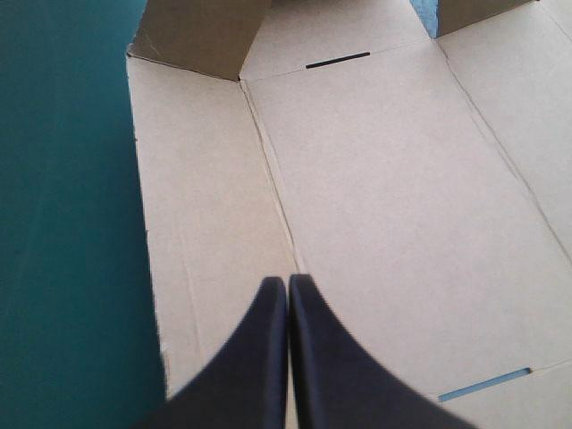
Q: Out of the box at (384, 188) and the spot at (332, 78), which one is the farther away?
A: The spot at (332, 78)
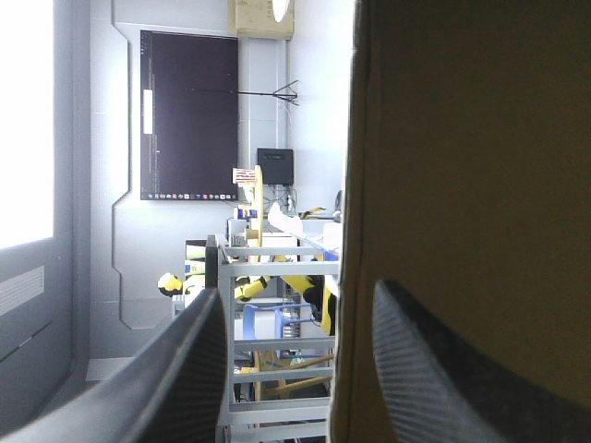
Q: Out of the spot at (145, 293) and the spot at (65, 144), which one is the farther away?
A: The spot at (145, 293)
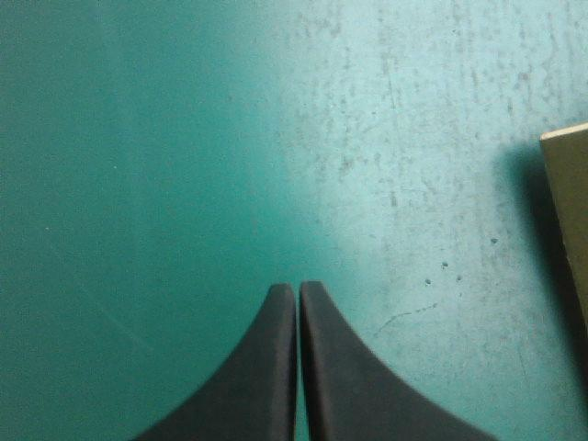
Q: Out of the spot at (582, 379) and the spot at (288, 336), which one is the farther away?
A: The spot at (582, 379)
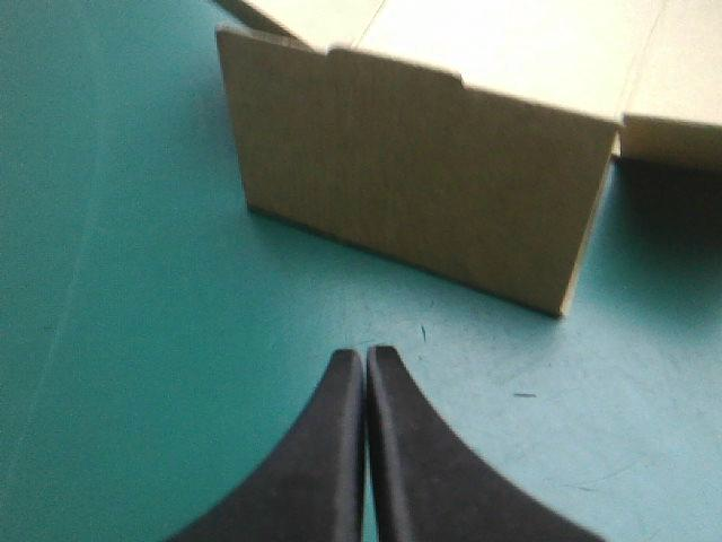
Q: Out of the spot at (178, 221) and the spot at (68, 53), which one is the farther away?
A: The spot at (68, 53)
